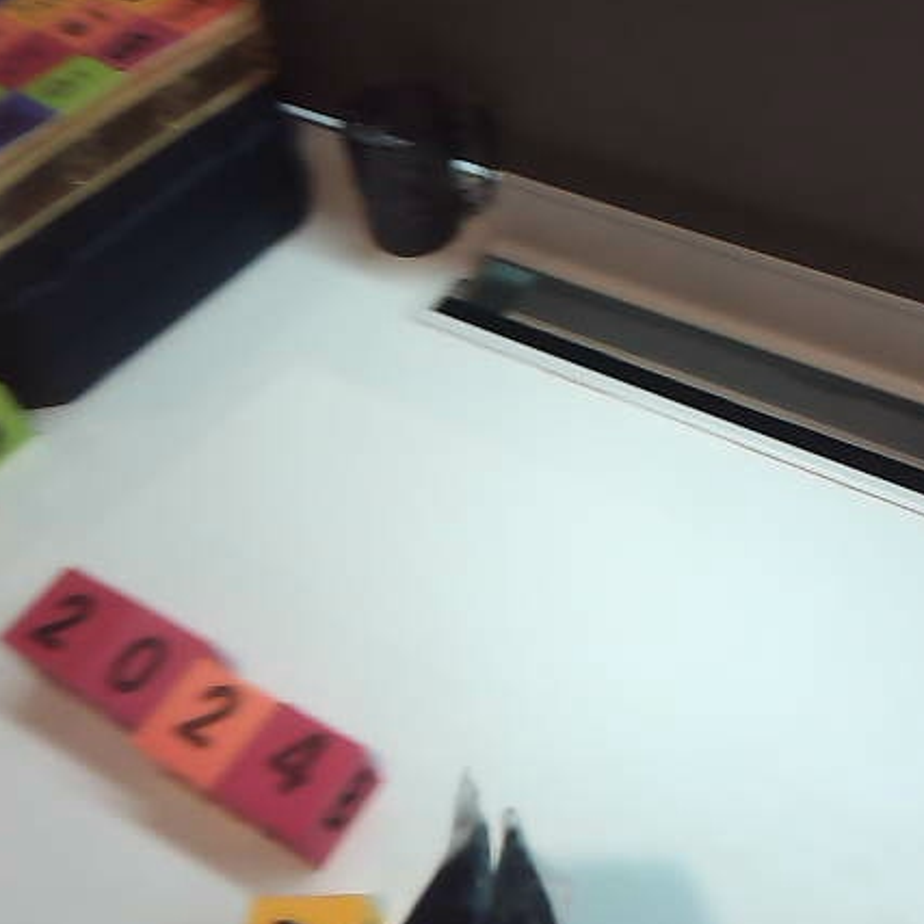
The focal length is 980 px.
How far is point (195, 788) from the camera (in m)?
0.508
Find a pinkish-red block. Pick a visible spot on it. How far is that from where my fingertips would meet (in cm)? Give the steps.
Where the fingertips would meet: at (491, 851), depth ≈ 9.6 cm
Pinkish-red block: at (299, 780), depth ≈ 45.9 cm
Ahead = object depth - fingertip depth = 45.9 - 9.6 = 36.3 cm
Right of the fingertips ≈ -12.3 cm
Down from the fingertips ≈ 10.8 cm
Total distance = √(ahead² + right² + down²) = √(36.3² + (-12.3)² + 10.8²) = 39.8 cm
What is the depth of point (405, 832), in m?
0.493
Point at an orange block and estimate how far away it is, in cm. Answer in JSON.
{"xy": [213, 710], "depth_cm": 48.0}
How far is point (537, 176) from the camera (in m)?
0.742
